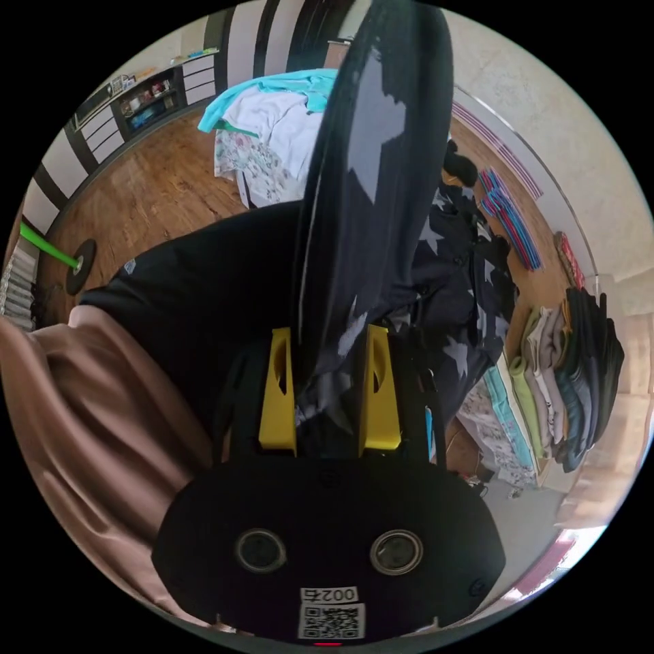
- how far away is the surface at x=452, y=223 from the surface at x=257, y=234
A rough figure will do. Tell me briefly.
- 404 mm
- Please estimate how far the surface at x=426, y=263 lies from the surface at x=221, y=291. A rough figure will do. Tell me briefly.
- Looks like 320 mm.
- Under 400 mm from the camera, the surface at x=388, y=309?
- Yes.
- Is the camera closer to the surface at x=221, y=291 than to the surface at x=417, y=310?
- Yes.
- Which one's nearer, the surface at x=426, y=263 or the surface at x=257, y=234? Tell me briefly.
- Closer: the surface at x=257, y=234
- How far away from the viewer does the surface at x=452, y=223 sit? A rough figure will do. Tell me briefly.
- Maybe 330 mm.
- What's the length of the vector from the surface at x=388, y=309 to the surface at x=417, y=310? A rough figure will do. Answer in a sentence.
- It comes to 60 mm.
